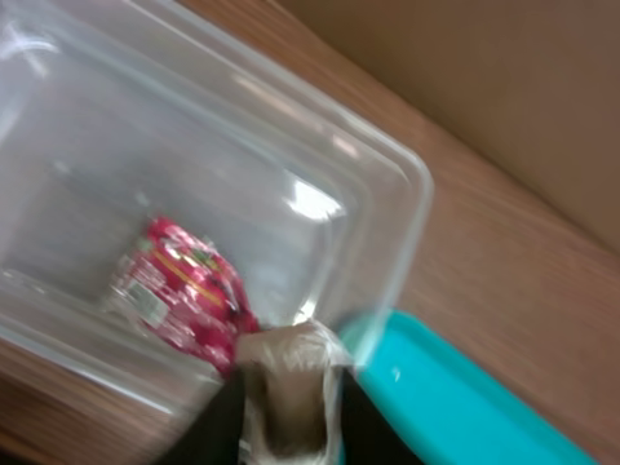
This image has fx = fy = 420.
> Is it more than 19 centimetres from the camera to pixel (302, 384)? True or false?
False
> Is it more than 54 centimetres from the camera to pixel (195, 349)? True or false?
False
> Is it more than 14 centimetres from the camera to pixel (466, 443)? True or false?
True
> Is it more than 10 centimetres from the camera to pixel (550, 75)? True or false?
True
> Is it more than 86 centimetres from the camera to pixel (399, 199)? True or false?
False
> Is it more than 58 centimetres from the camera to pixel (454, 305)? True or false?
False
